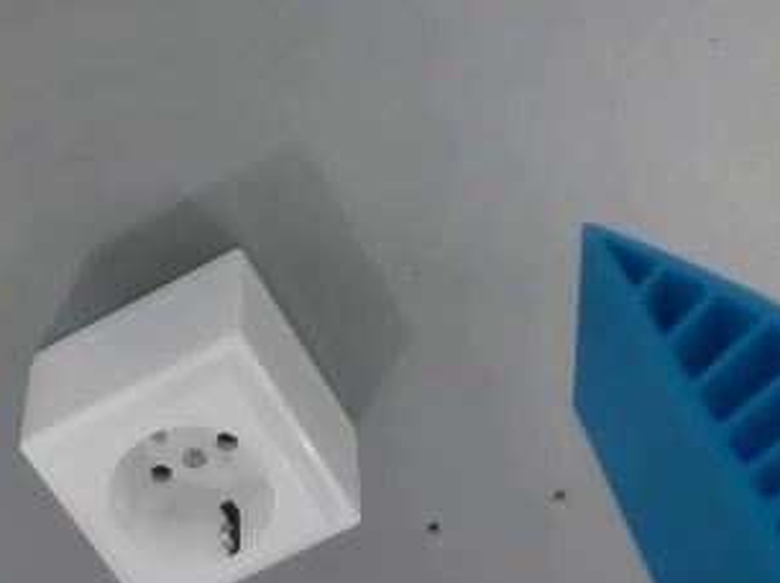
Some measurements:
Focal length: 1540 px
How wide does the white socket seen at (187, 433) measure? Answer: About 0.072m.
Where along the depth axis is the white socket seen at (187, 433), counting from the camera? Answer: It's about 0.374m away.
